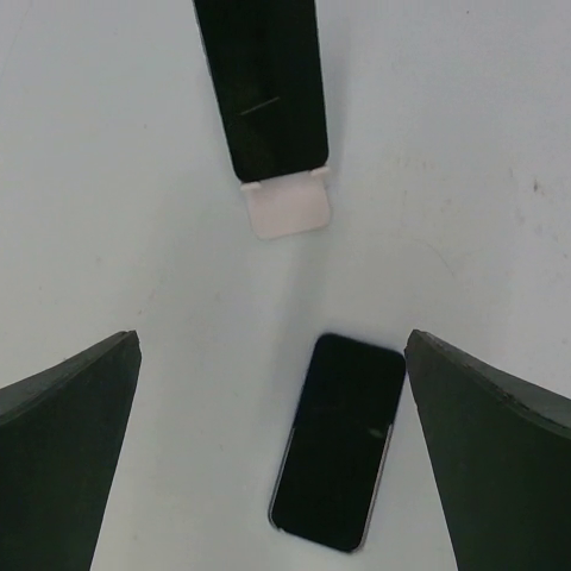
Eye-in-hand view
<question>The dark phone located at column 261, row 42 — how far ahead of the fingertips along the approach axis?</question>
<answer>0.215 metres</answer>
